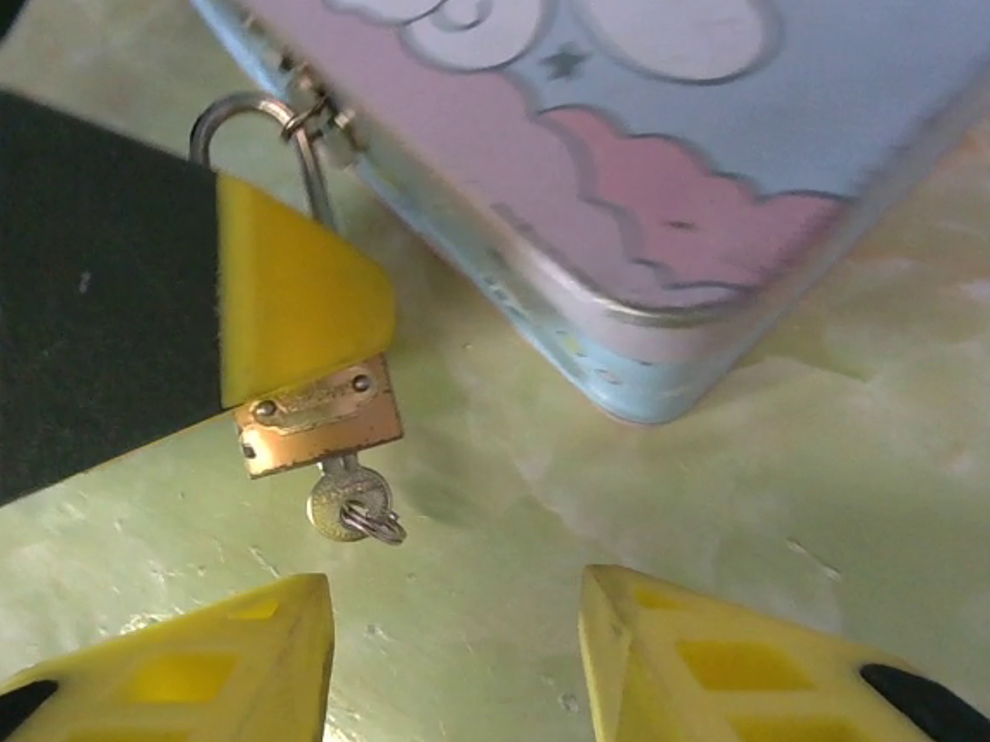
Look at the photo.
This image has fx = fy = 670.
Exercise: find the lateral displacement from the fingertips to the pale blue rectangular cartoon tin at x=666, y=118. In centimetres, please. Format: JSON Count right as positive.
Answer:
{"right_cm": 2.6}
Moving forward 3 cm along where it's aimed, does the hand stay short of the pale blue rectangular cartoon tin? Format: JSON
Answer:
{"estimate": false}
